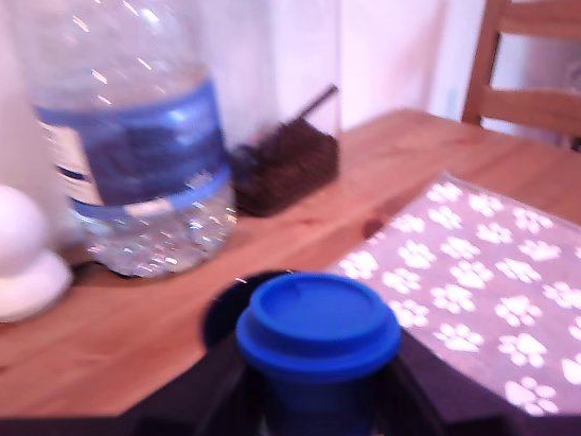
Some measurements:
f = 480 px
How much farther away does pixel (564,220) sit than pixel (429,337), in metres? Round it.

0.10

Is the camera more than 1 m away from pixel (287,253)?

No.

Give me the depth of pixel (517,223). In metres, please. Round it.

0.48

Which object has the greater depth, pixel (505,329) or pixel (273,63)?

pixel (273,63)

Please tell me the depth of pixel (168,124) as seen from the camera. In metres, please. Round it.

0.39

